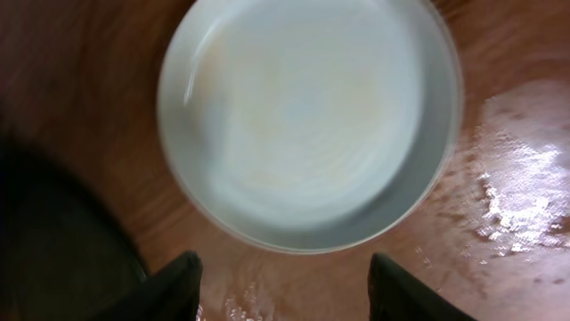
Operator: To aim straight at the plate at <306, 116>, how far up or down in the gripper frame should the gripper travel, in inches? Reply in plain English.
Robot: In the tool frame, the up-or-down offset from the tool line to the plate at <306, 116> is 0.5 inches up.
Operator: lateral delta fingertips to the plate at <306, 116>
In inches, please. Reply in plain English.
Robot: To line the gripper up with the plate at <306, 116>, it needs to move 0.7 inches right.
Operator: How far in front of the end effector tip, along its axis, is the plate at <306, 116>, in inches? Reply in plain English.
Robot: Projected onto the approach axis, the distance from the fingertips to the plate at <306, 116> comes to 5.1 inches.
